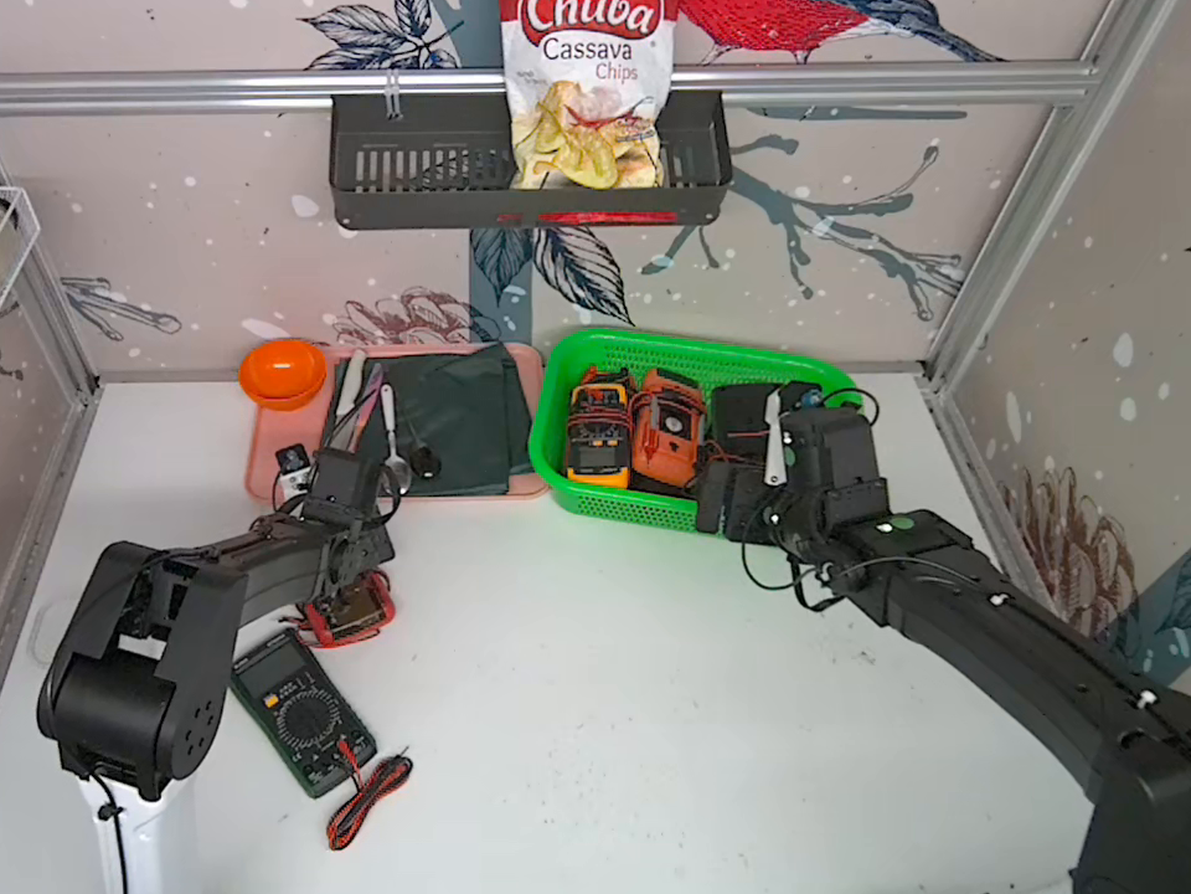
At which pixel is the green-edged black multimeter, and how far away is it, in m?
(312, 728), 0.884 m
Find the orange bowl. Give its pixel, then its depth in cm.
(277, 375), 117.2 cm
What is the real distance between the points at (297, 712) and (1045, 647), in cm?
64.7
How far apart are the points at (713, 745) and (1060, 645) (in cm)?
43.3
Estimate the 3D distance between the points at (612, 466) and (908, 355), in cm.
53.5
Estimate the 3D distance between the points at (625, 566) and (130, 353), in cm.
73.4
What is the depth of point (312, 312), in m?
1.22
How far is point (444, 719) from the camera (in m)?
0.92
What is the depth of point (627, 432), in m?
1.06
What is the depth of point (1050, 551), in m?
1.06
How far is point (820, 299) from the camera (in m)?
1.22
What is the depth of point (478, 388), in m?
1.21
